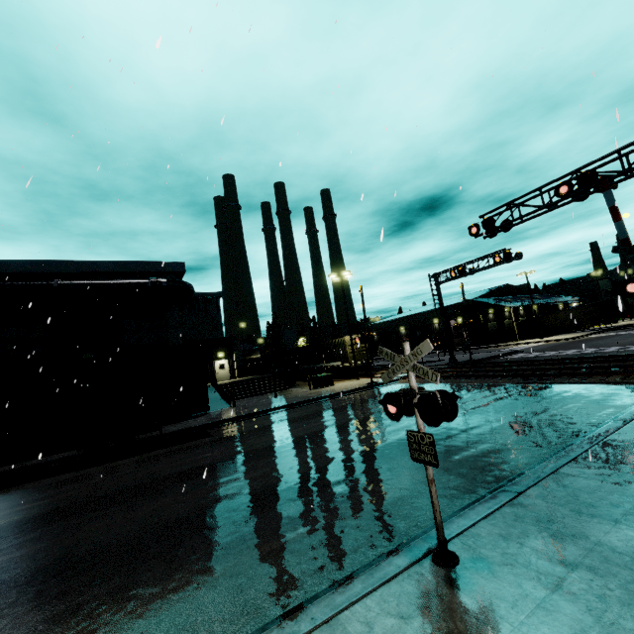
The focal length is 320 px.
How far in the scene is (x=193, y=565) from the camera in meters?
5.27

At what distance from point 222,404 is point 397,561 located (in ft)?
72.3

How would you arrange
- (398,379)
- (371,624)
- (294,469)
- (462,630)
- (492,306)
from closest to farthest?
1. (462,630)
2. (371,624)
3. (294,469)
4. (398,379)
5. (492,306)

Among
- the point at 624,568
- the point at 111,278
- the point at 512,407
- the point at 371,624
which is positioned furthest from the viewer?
the point at 111,278

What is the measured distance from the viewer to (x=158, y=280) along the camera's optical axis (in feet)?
67.5

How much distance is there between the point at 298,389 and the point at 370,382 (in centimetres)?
759

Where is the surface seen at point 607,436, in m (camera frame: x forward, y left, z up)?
(7.23, -6.63, -2.72)

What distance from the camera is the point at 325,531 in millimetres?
5664

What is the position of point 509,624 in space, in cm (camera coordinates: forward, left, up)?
(308, -187, -299)

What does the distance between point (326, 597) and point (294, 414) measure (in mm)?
14234

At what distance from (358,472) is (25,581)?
671cm

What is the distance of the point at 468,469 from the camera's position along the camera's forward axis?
7305mm

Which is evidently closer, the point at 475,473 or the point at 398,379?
the point at 475,473

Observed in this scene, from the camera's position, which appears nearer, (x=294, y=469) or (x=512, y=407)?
(x=294, y=469)

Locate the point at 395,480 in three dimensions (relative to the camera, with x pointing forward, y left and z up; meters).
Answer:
(7.27, -1.81, -3.76)

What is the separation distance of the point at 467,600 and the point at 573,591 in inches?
42.9

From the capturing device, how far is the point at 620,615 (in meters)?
3.00

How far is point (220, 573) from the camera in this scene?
4.96 metres

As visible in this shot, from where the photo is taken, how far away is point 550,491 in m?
5.32

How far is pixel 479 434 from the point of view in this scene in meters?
9.57

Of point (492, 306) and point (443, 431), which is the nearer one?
point (443, 431)

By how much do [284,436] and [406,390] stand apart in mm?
9931

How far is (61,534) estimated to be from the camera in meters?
7.20
